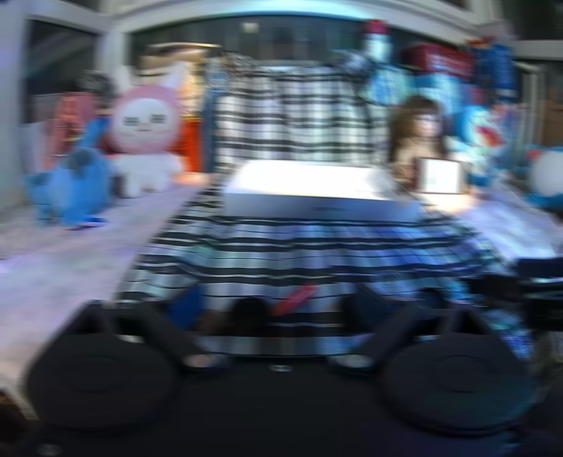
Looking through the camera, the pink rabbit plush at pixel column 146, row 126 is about 17.2 inches away.
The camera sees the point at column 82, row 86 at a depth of 20.8 inches.
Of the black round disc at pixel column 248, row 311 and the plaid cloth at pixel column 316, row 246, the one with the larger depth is the plaid cloth.
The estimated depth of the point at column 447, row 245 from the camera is 11.6 inches.
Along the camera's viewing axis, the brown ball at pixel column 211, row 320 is 7.0 inches out.
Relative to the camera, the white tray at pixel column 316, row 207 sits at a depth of 14.0 inches.
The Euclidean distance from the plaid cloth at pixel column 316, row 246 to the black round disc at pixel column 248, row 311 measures 5.0 inches.
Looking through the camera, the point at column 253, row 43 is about 30.3 inches away.
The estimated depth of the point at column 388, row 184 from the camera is 19.0 inches.
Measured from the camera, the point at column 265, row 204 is 14.0 inches away.
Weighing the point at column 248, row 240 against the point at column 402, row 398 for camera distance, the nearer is the point at column 402, row 398.
